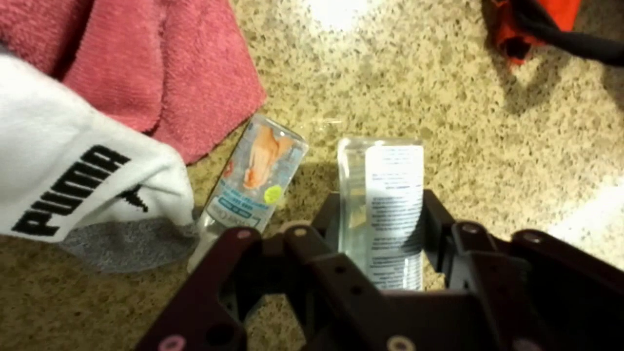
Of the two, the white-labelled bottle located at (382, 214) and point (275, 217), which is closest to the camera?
The white-labelled bottle located at (382, 214) is the nearer one.

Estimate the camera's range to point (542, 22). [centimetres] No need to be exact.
About 19 centimetres.

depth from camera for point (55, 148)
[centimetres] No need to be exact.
It's 14 centimetres away.

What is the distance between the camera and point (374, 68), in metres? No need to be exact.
Depth: 0.21 metres.

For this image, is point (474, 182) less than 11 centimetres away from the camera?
nope

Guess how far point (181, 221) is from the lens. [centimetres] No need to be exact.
I'd estimate 20 centimetres.

